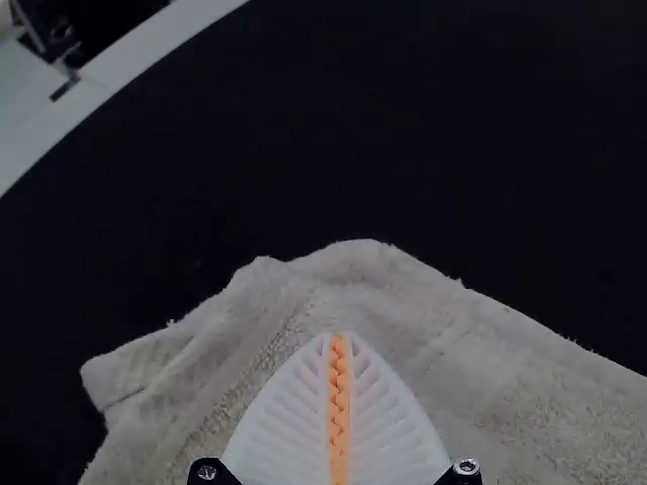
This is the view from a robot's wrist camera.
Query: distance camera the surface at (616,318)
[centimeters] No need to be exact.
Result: 17 centimeters
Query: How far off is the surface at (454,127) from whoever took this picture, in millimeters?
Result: 277 millimeters
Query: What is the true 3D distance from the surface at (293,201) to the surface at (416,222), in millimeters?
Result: 66 millimeters
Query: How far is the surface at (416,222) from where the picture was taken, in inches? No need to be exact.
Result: 9 inches
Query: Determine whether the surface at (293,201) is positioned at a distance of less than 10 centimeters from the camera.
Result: no
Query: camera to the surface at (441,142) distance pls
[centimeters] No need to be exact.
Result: 27 centimeters
